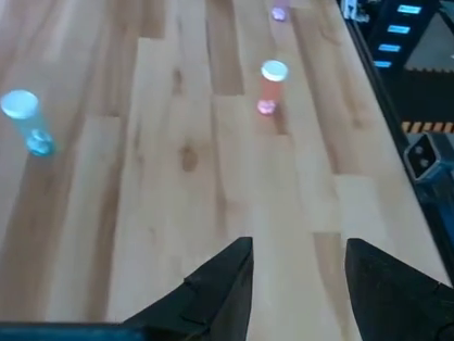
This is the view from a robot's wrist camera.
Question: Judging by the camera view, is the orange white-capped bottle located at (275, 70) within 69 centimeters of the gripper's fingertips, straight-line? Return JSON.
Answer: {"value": true}

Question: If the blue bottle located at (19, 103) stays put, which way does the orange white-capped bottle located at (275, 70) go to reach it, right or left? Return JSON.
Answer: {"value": "left"}

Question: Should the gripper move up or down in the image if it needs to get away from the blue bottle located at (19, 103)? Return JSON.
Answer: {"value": "down"}

